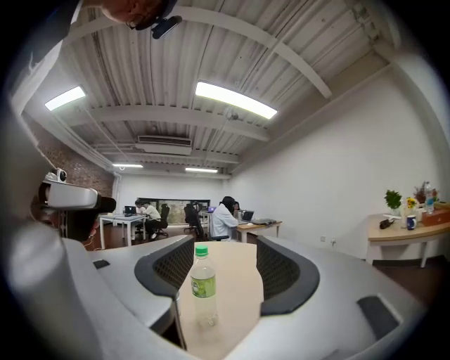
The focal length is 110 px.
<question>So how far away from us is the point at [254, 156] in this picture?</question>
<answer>3.24 meters</answer>
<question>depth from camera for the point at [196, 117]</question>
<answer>1.93 meters</answer>
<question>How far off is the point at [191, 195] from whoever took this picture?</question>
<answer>4.98 meters</answer>
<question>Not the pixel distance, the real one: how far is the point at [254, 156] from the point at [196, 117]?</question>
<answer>2.04 meters</answer>
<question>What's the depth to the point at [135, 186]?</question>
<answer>4.05 meters</answer>
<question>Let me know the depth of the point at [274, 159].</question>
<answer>2.54 meters</answer>
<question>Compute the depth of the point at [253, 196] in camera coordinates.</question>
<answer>3.31 meters</answer>
